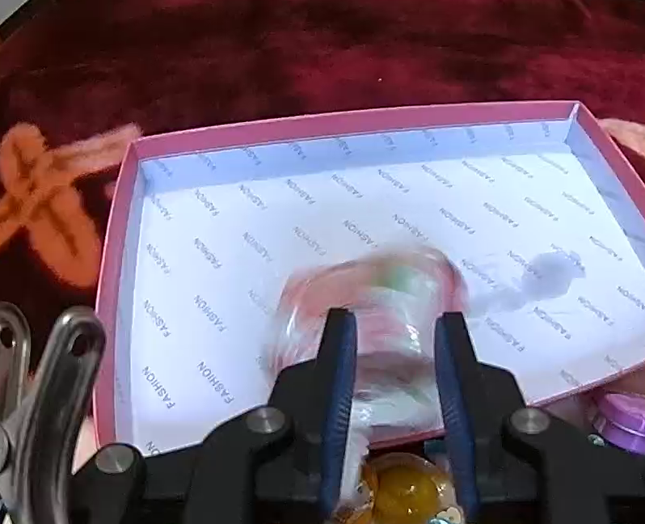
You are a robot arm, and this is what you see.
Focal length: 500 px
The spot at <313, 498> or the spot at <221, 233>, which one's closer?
The spot at <313, 498>.

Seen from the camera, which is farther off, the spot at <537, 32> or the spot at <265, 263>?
The spot at <537, 32>.

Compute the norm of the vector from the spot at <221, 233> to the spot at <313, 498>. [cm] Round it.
~20 cm.

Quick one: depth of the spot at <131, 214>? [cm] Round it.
~25 cm.

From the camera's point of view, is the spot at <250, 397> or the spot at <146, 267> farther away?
The spot at <146, 267>.

